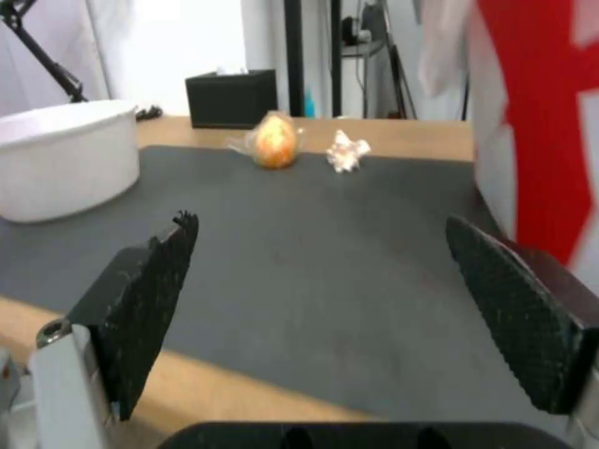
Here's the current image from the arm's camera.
sensor-to-surface at (321, 138) distance (centimetres) = 65.3
depth to the surface at (107, 92) (centimetres) = 101.5
the surface at (515, 299) distance from the surface at (455, 188) (centimetres) = 36.3
camera range to the surface at (112, 300) (centimetres) = 7.6
depth reading for the surface at (455, 188) (centimetres) = 41.5
the surface at (297, 53) depth estimate (centimetres) = 91.2
more distant: the surface at (374, 165) or the surface at (515, 299) = surface at (374, 165)
distance between the surface at (374, 165) and the surface at (112, 300) (centimetres) = 46.7
